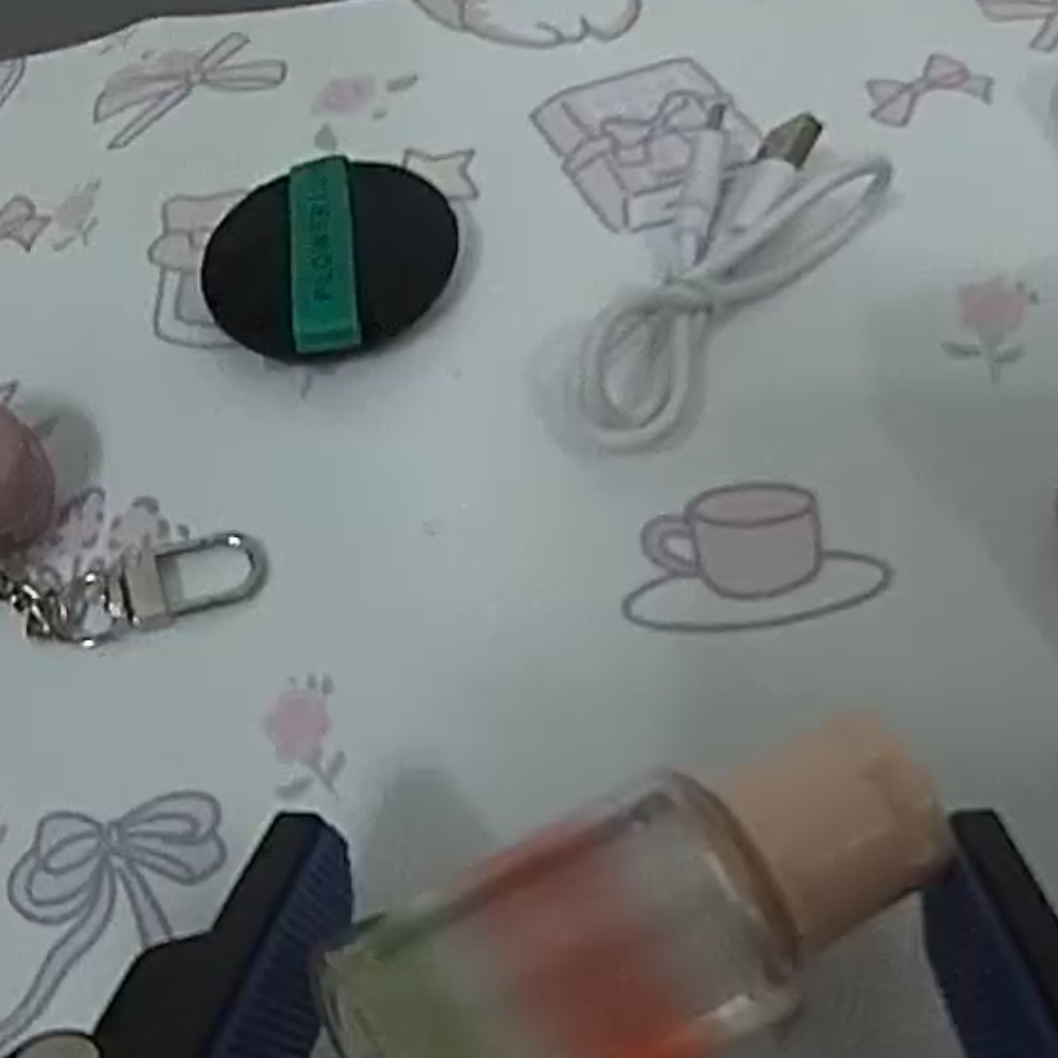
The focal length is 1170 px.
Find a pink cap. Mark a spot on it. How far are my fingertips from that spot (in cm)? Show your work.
Where the fingertips would meet: pixel (635, 833), depth ≈ 13.1 cm
Pink cap: pixel (848, 829), depth ≈ 10.3 cm
Ahead = object depth − fingertip depth = 10.3 − 13.1 = -2.8 cm
Right of the fingertips ≈ 1.9 cm
Down from the fingertips ≈ -0.7 cm
Distance = √(ahead² + right² + down²) = √((-2.8)² + 1.9² + (-0.7)²) = 3.5 cm
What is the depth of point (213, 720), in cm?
14.6
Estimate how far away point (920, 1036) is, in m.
0.127
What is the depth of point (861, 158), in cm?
20.3
